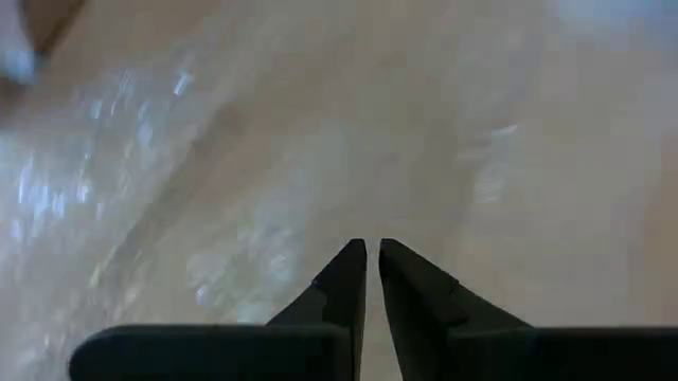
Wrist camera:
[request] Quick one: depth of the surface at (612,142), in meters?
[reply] 0.187
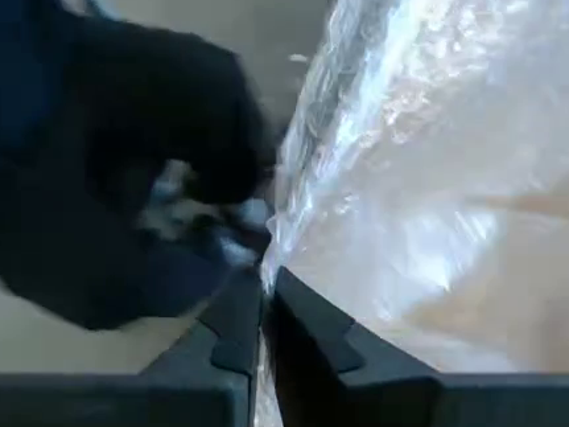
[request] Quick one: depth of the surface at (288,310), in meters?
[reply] 0.081
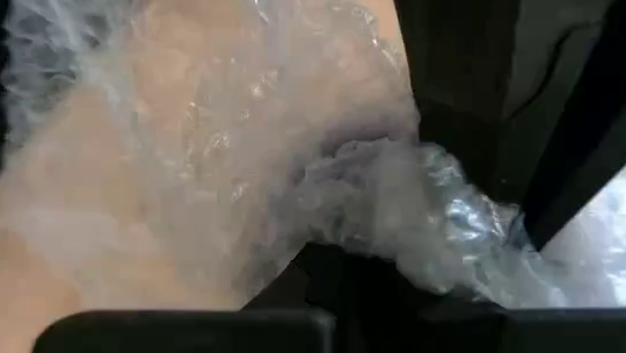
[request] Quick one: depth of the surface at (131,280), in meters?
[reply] 0.147
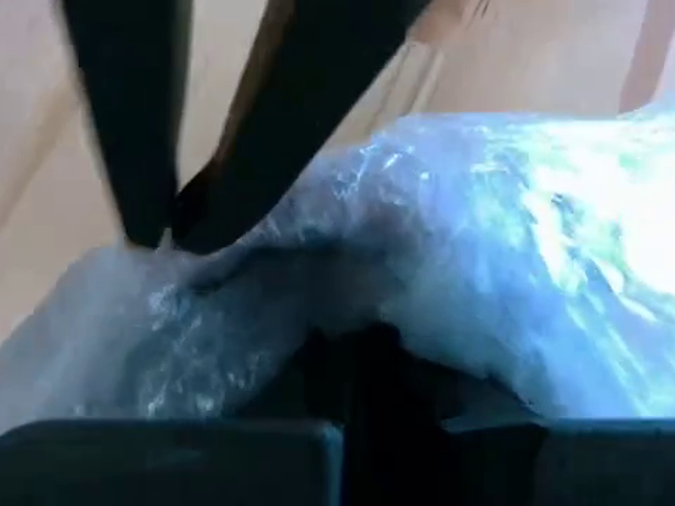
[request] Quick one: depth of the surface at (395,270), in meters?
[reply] 0.097
